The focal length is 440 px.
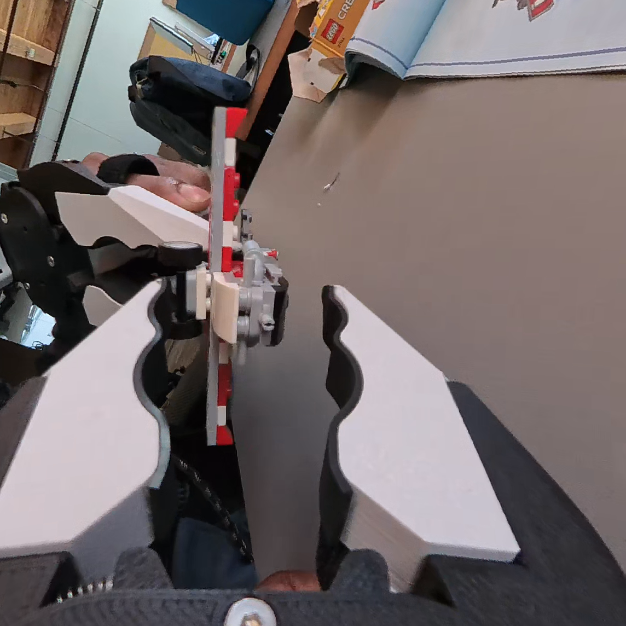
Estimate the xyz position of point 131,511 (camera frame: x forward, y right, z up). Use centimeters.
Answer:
(6.4, -2.8, -3.1)

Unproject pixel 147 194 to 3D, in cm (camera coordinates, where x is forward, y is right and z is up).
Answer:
(18.4, -7.3, 5.1)

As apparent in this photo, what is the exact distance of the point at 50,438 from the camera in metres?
0.07

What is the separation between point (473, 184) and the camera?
219mm

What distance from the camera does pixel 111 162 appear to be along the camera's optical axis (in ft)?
0.68

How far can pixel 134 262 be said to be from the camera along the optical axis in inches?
9.37

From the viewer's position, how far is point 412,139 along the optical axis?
282mm

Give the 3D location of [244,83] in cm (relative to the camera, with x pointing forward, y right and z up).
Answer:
(102.2, -16.7, 52.9)

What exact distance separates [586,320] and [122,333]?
13.8 cm

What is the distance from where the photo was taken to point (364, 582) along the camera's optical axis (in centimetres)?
5.9

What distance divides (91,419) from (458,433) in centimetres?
6.8

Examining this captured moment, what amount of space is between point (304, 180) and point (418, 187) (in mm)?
199

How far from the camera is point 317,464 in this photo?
0.24 metres

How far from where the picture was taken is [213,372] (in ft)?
0.49

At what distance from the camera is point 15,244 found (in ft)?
0.74
